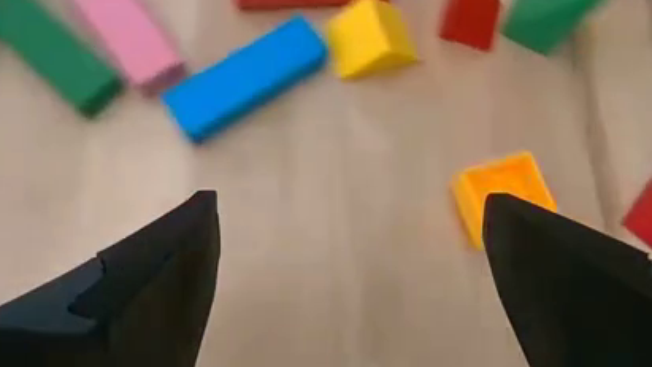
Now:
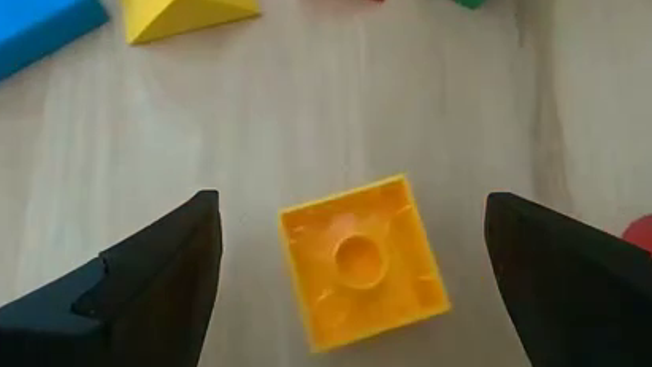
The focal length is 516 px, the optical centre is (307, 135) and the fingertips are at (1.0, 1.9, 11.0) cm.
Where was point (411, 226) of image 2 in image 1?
[537, 184]
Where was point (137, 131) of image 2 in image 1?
[352, 133]
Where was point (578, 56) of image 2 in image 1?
[609, 83]
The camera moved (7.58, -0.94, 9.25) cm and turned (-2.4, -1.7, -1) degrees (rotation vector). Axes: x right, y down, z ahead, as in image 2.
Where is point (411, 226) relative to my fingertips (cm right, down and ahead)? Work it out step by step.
Match in image 1: (537, 184)
Lens distortion: small
With the camera's turn undone = (537, 184) rotated by (2.4, 1.7, 1) degrees = (554, 167)
Shift in x = 554 - 411 = 143 px
Pixels from centre = 554 - 307 = 247 px
Depth = (focal length * move right - pixels from centre * move ahead) / shift = (516 * 7.58 - 247 * 9.25) / 143 = (3911.28 - 2284.75) / 143 = 1626.53 / 143 = 11.4 cm
Right of the camera = (x - centre x) * depth / focal length = (411 - 307) * 11.4 / 516 = 2.3 cm
Down from the camera = (y - centre y) * depth / focal length = (226 - 135) * 11.4 / 516 = 2.0 cm
Offset = (right, down, depth) - fingertips = (2.3, 2.0, 11.4) - (1.0, 1.9, 11.0) = (1.3, 0.1, 0.4) cm
Between the fingers? yes
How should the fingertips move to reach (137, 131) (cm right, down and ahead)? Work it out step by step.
Match in image 1: (352, 133)
Lens distortion: small
With the camera's turn undone = (352, 133) rotated by (2.4, 1.7, 1) degrees = (368, 112)
Shift in x = 368 - 137 = 231 px
Pixels from centre = 368 - 307 = 61 px
Depth = (focal length * move right - pixels from centre * move ahead) / shift = (516 * 7.58 - 61 * 9.25) / 231 = (3911.28 - 564.25) / 231 = 3347.03 / 231 = 14.5 cm
Right of the camera = (x - centre x) * depth / focal length = (137 - 307) * 14.5 / 516 = -4.8 cm
Down from the camera = (y - centre y) * depth / focal length = (131 - 135) * 14.5 / 516 = -0.1 cm
Offset = (right, down, depth) - fingertips = (-4.8, -0.1, 14.5) - (1.0, 1.9, 11.0) = (-5.8, -2.0, 3.5) cm
Between the fingers? no
